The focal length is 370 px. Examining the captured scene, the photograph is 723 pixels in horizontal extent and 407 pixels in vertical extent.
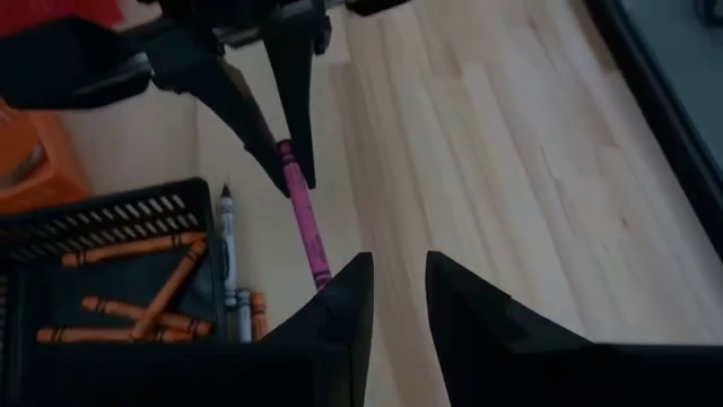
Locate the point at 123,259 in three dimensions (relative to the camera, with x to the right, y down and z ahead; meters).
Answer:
(-0.165, 0.037, 0.248)

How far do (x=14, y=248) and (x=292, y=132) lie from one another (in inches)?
7.81

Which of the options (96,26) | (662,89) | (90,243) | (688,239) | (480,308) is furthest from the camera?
(662,89)

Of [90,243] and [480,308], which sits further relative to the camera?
[90,243]

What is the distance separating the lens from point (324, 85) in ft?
1.023

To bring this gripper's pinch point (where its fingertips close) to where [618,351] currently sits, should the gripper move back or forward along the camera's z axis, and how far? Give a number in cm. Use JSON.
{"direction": "back", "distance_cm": 7.2}

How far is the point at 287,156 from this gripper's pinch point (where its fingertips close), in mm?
95

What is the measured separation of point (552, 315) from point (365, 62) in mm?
253

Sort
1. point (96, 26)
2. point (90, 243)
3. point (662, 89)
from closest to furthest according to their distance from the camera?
point (96, 26)
point (90, 243)
point (662, 89)

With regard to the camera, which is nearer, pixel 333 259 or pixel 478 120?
pixel 333 259

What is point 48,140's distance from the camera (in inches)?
8.75

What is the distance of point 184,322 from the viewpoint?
0.751 feet

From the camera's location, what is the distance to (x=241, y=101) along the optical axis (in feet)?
0.537

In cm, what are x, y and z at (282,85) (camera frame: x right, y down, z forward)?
(-3.7, -5.4, 16.4)

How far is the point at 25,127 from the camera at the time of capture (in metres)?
0.276

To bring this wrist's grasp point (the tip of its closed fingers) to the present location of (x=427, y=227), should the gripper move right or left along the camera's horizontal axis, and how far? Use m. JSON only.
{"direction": "right", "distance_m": 0.036}

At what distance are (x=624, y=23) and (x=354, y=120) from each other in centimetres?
27.6

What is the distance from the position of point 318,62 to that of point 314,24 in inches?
7.01

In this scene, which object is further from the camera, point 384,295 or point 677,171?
point 677,171

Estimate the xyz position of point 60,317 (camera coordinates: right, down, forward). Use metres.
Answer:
(-0.195, 0.071, 0.231)

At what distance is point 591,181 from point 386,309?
0.657 feet

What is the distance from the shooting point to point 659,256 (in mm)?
282

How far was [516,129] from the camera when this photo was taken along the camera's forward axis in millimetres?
312

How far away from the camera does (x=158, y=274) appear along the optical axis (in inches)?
9.70

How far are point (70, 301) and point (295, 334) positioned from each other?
0.255 meters

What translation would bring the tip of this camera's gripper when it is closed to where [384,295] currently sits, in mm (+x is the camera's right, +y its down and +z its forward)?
(3, 44, 146)

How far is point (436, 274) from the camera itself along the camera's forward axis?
3.65 inches
